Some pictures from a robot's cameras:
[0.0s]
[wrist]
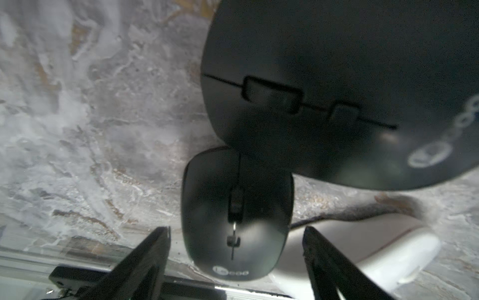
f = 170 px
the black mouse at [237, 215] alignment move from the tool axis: right 0.0 centimetres and up 2.5 centimetres
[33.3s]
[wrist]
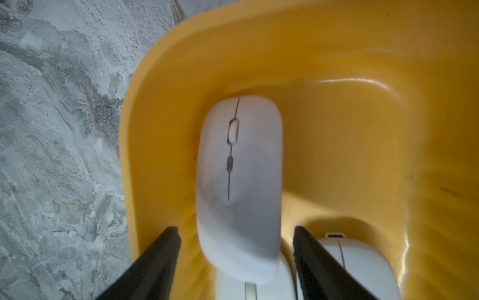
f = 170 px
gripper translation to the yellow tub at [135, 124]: left 4.7 centimetres, up 6.0 centimetres and forward 1.0 centimetres
